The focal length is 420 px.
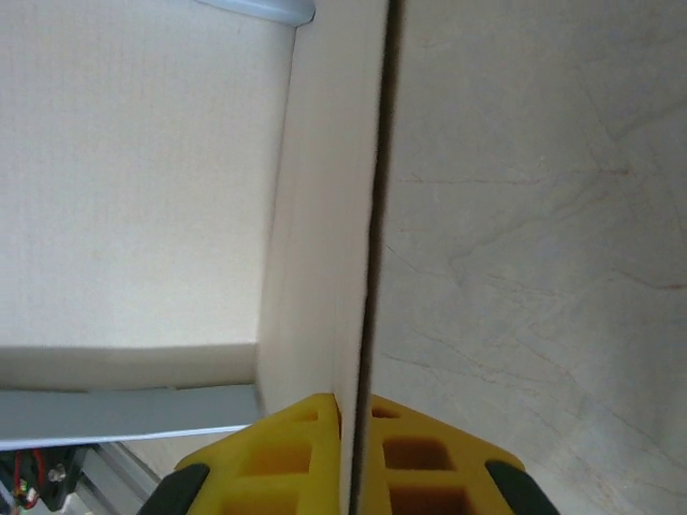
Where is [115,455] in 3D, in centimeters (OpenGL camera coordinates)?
(-17.8, -15.7, -33.3)

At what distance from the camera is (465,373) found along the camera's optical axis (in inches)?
8.32

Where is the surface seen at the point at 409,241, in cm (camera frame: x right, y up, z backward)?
(3.9, 1.0, -23.4)

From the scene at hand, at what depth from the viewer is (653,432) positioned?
173mm

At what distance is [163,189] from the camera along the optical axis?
18.9cm

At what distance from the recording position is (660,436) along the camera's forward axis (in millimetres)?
171

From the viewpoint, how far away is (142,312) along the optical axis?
20.1 centimetres

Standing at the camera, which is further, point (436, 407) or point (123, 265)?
point (436, 407)

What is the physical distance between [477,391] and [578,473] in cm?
5.3

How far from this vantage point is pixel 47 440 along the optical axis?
18.0 centimetres

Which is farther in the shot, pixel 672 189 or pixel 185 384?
pixel 185 384

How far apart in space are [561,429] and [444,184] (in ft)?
0.432

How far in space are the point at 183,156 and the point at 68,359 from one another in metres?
0.110

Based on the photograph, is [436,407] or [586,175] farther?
[436,407]

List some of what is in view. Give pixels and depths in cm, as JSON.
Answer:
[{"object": "box floor", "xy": [140, 182], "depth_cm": 18.4}]

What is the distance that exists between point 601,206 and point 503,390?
0.097m

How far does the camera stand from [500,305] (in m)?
0.207

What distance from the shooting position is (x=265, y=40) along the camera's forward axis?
18.8cm
